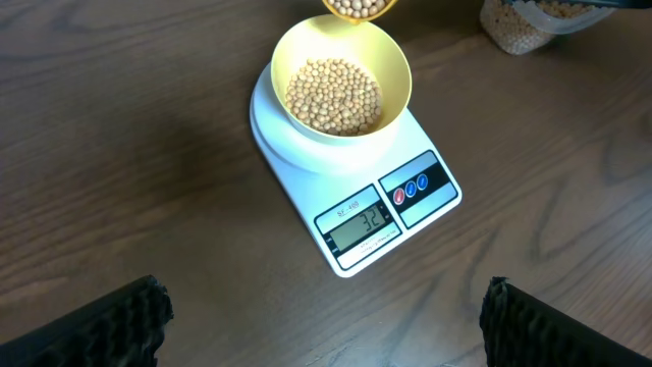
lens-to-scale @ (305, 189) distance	30 centimetres
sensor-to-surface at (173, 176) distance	32 centimetres
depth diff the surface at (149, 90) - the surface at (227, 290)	5 centimetres
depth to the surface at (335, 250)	30 centimetres
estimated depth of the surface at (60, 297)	27 centimetres
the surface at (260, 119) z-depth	30 centimetres
